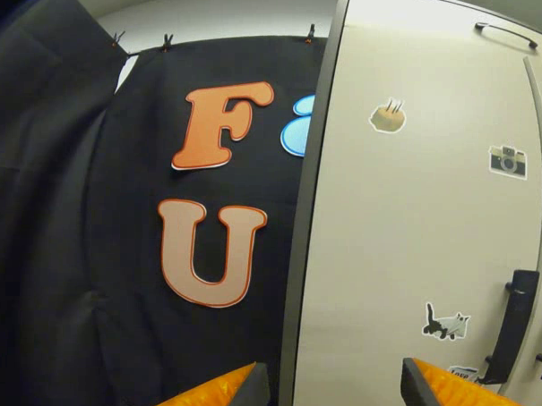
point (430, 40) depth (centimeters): 28.1
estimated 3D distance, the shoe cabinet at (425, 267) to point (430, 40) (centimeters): 33.3
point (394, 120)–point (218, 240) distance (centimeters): 53.1
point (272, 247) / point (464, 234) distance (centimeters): 49.0
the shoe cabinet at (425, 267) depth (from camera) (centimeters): 24.0
